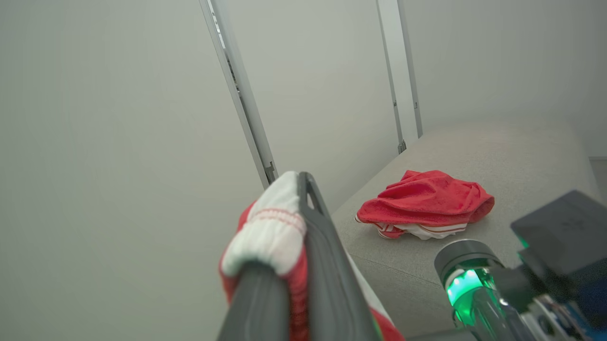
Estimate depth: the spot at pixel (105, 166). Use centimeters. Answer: 49.0
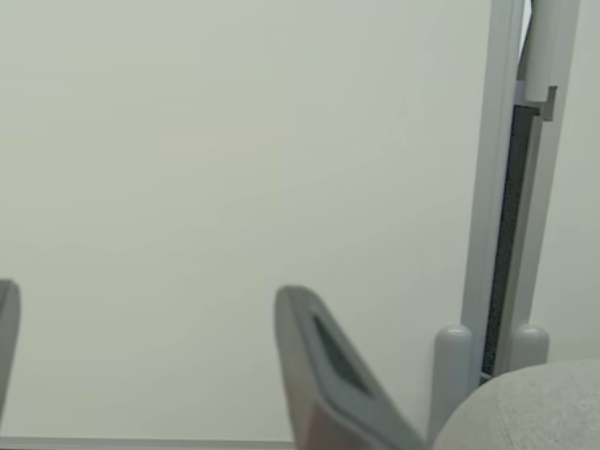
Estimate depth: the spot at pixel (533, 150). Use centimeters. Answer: 73.6
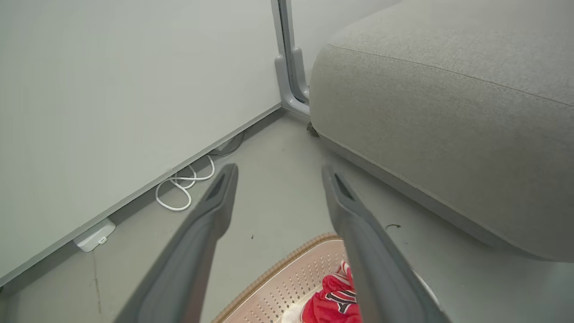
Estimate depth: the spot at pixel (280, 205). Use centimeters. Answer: 59.4
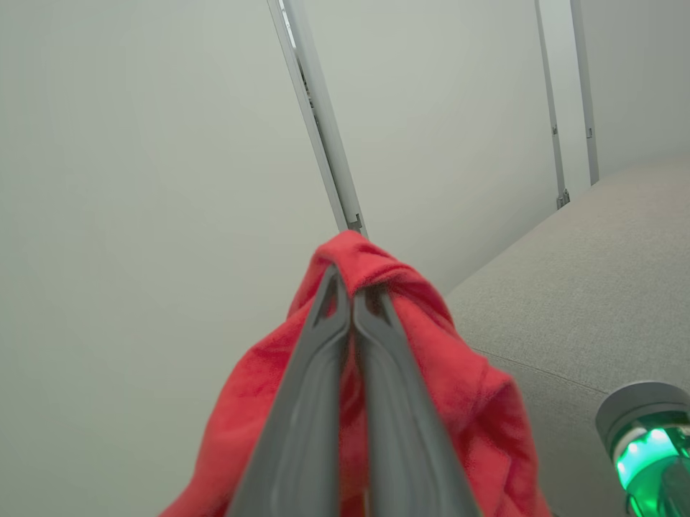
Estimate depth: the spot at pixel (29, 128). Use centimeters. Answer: 47.5
